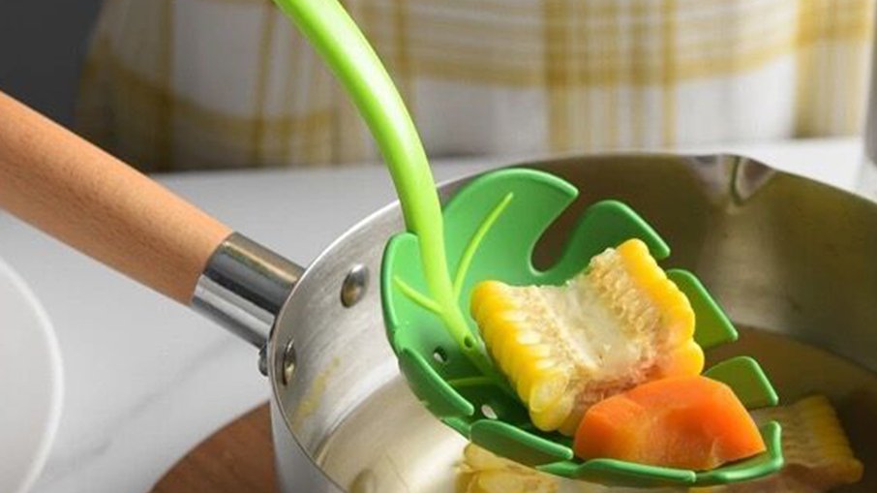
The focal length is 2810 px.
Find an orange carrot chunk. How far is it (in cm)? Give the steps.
Position in the image: (670, 425)
Opposite edges: (578, 427), (754, 423)
Span in the image = √((754 − 578)² + (427 − 423)²) = 176 px
Real span ≈ 4.3 cm
Depth = focal length × real span / span in the image = 2810 × 4.3 / 176 = 68.7 cm
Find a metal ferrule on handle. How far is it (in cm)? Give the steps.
Position in the image: (245, 288)
Opposite edges: (227, 330), (261, 245)
Span in the image = √((261 − 227)² + (330 − 245)²) = 92 px
Real span ≈ 2.3 cm
Depth = focal length × real span / span in the image = 2810 × 2.3 / 92 = 70.2 cm
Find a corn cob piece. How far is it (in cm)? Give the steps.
Position in the image: (589, 333)
Opposite edges: (491, 354), (692, 312)
Span in the image = √((692 − 491)² + (354 − 312)²) = 205 px
Real span ≈ 5.1 cm
Depth = focal length × real span / span in the image = 2810 × 5.1 / 205 = 69.9 cm
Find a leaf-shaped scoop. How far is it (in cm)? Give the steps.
Position in the image: (506, 257)
Opposite edges: (395, 236), (776, 468)
Span in the image = √((776 − 395)² + (468 − 236)²) = 446 px
Real span ≈ 11.5 cm
Depth = focal length × real span / span in the image = 2810 × 11.5 / 446 = 72.5 cm
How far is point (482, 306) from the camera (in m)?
0.710
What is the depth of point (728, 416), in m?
0.678
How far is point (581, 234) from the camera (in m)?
0.745
